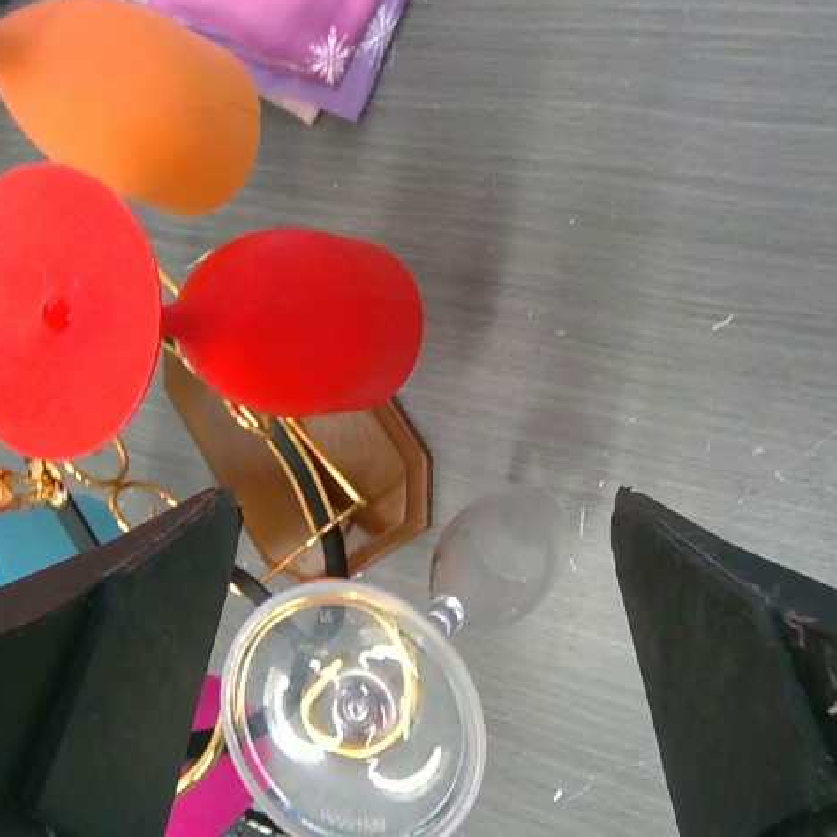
I need to center on the purple cloth located at (297, 32). Shift left or right? Format: JSON
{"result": "left"}
Would the gripper still be short of the purple cloth located at (297, 32) after advancing 22 inches in the direction it points? Format: JSON
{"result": false}
